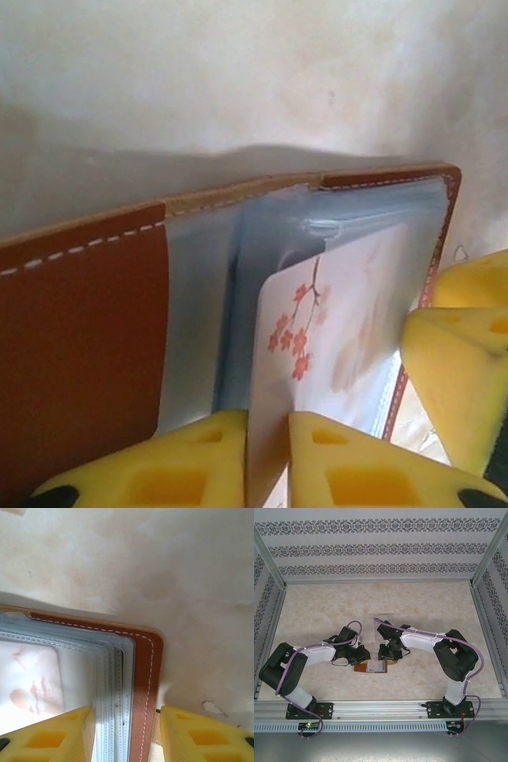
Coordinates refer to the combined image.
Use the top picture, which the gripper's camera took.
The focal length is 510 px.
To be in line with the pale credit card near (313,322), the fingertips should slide 0.9 centimetres to the right.
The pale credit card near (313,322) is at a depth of 9.5 centimetres.
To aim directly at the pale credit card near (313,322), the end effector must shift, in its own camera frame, up.
